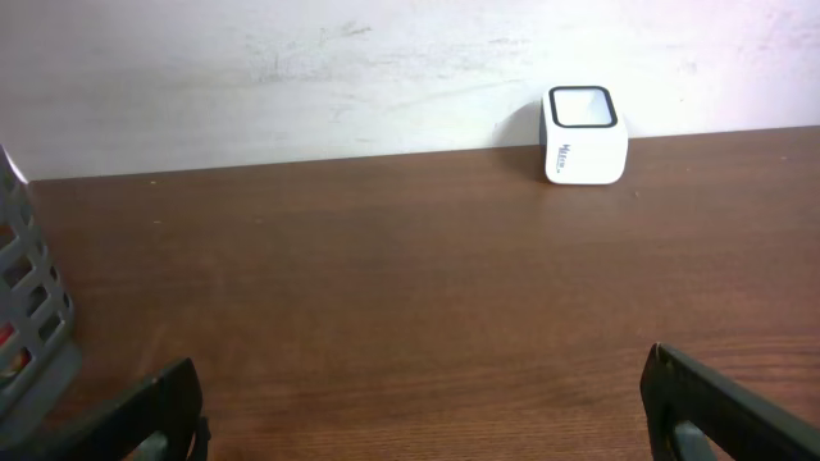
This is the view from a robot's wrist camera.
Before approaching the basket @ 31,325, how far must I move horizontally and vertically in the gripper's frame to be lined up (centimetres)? Shift 22.6 centimetres to the left and 8.6 centimetres down.
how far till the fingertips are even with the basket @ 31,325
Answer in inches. Looks like 4.9 inches.
